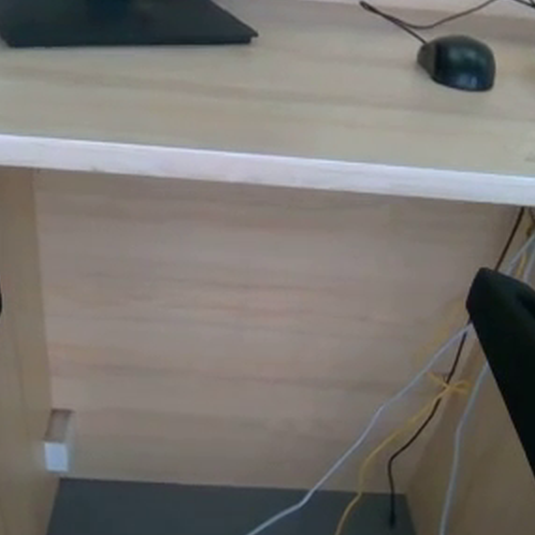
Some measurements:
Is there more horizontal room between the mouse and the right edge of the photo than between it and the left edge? no
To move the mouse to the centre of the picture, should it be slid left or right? left
